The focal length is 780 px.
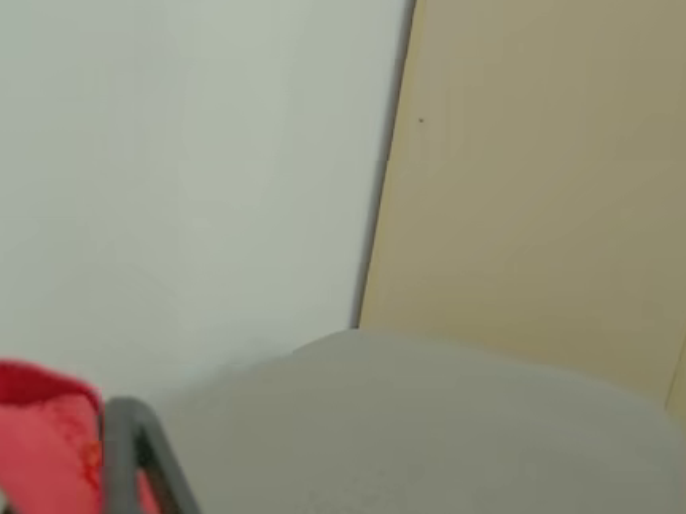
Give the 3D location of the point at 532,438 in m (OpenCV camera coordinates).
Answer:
(0.207, 0.208, 0.974)

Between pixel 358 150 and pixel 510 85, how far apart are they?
0.276 meters

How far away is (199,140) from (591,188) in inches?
26.68

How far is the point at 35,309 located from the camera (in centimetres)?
83.8

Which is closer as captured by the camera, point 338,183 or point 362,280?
point 338,183

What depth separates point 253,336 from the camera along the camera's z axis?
133.9cm

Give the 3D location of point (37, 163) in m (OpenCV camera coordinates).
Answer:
(-0.320, -0.108, 0.811)

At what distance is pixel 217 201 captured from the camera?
116.0cm

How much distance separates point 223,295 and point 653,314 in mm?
691

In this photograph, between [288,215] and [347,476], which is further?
[288,215]

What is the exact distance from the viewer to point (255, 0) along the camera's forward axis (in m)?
1.161

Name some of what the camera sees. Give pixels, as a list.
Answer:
- red cloth (53, 455)

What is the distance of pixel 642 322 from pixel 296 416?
0.731 m

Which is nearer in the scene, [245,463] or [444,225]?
[245,463]

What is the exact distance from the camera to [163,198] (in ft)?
3.403

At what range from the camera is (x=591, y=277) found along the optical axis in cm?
146.9

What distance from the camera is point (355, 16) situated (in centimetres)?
146.4

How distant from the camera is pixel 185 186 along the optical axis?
108.3 centimetres
